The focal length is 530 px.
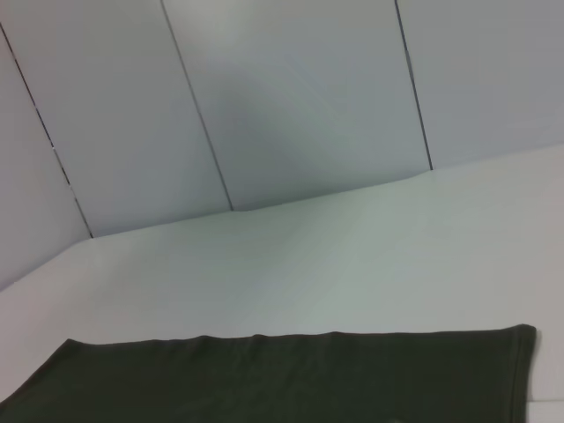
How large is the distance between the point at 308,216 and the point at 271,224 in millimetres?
69

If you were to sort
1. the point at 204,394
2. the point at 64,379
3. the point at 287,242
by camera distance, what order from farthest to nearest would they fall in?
the point at 287,242 → the point at 64,379 → the point at 204,394

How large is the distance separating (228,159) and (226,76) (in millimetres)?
161

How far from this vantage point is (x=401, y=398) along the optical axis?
0.400 metres

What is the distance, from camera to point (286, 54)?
0.917m

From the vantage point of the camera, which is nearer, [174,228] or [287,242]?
[287,242]

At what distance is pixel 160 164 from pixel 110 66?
0.686 feet

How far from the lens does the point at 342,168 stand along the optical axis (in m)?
0.972

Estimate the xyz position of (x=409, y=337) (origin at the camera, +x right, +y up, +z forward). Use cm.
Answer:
(10.8, -11.0, 47.4)

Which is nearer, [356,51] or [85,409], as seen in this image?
[85,409]

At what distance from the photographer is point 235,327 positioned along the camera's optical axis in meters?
0.593

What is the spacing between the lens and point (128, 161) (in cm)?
112.4

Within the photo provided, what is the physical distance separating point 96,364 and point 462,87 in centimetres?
66.9

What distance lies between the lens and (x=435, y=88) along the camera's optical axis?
2.861 ft

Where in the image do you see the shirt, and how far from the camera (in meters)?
[291,374], 0.472 meters

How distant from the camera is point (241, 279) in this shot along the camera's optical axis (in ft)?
2.374

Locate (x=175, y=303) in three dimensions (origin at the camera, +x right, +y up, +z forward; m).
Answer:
(-0.148, -0.121, 0.714)

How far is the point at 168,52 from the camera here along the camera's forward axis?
3.236 feet
